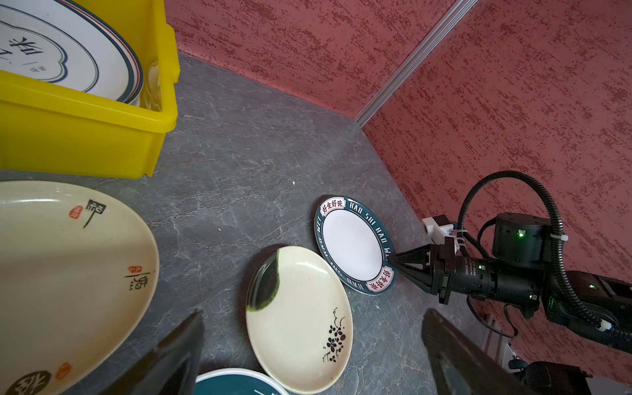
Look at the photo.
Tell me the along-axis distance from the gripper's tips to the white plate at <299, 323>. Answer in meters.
0.117 m.
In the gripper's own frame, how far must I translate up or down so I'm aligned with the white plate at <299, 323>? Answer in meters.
Down by 0.163 m.
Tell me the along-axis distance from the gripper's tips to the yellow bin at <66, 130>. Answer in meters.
0.119 m.
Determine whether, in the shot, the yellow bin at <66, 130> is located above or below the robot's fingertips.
Above.
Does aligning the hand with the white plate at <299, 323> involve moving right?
No.
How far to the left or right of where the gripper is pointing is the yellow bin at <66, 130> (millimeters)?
Left by 192 mm.
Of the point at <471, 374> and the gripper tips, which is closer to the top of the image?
The gripper tips.
